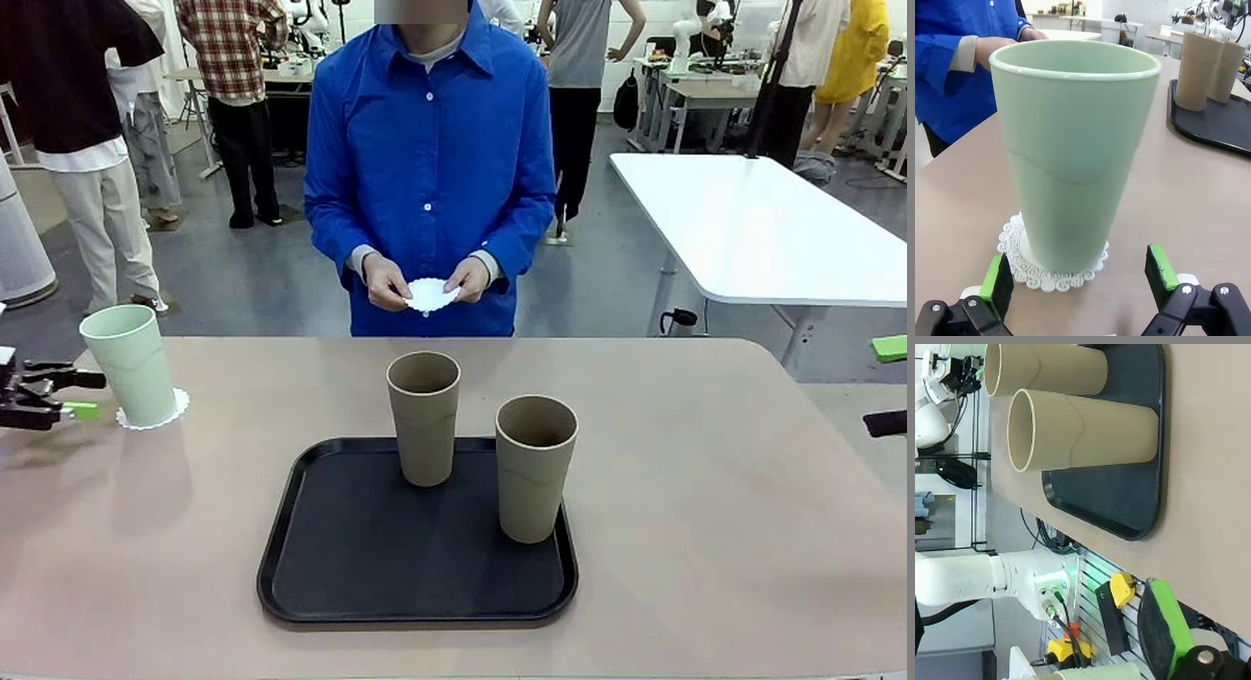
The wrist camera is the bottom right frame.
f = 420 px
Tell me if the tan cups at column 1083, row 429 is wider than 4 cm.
Yes
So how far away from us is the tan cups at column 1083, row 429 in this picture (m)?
0.411 m
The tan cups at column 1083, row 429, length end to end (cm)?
17.1 cm
